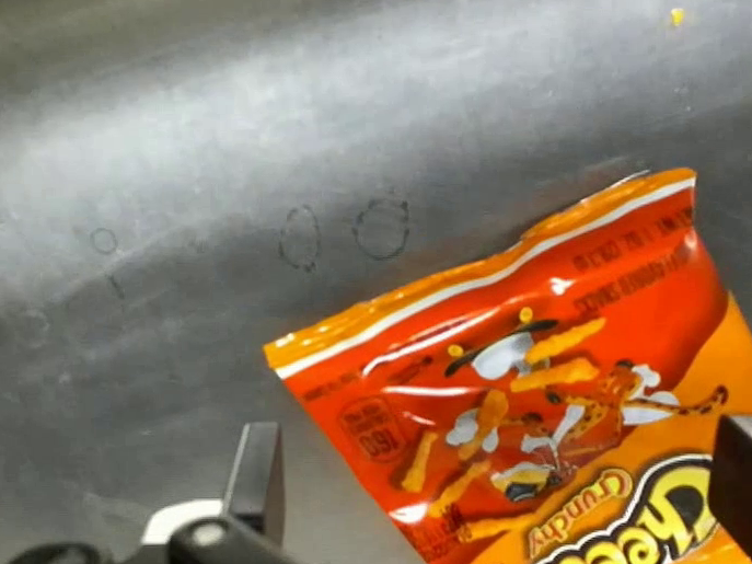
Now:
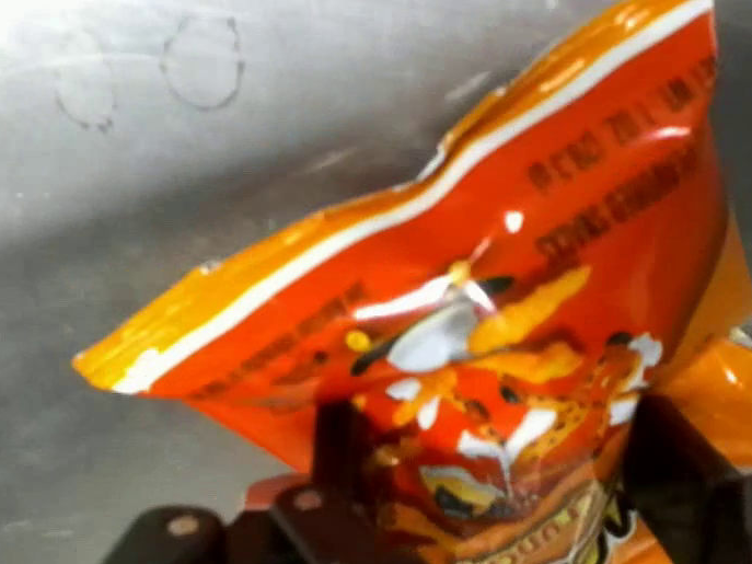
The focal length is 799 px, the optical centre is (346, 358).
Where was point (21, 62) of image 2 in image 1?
[258, 225]
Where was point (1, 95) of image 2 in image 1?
[241, 246]
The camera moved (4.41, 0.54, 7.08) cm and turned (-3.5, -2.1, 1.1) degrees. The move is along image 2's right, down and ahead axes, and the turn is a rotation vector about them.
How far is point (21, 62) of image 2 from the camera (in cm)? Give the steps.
In image 1: (258, 225)
Lens distortion: small
With the camera's turn undone = (258, 225) rotated by (3.5, 2.1, -1.1) degrees = (284, 176)
Disparity in x = 284 - 21 = 263 px
Pixels from centre = 284 - 346 = -62 px
Depth = (focal length * move right - pixels from centre * move ahead) / disparity = (799 * 4.41 - (-62) * 7.08) / 263 = (3523.59 - (-438.96)) / 263 = 3962.55 / 263 = 15.1 cm
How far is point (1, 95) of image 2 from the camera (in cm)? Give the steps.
In image 1: (241, 246)
Lens distortion: small
With the camera's turn undone = (241, 246) rotated by (3.5, 2.1, -1.1) degrees = (267, 198)
Disparity in x = 267 - 1 = 266 px
Pixels from centre = 267 - 346 = -79 px
Depth = (focal length * move right - pixels from centre * move ahead) / disparity = (799 * 4.41 - (-79) * 7.08) / 266 = (3523.59 - (-559.32)) / 266 = 4082.91 / 266 = 15.3 cm
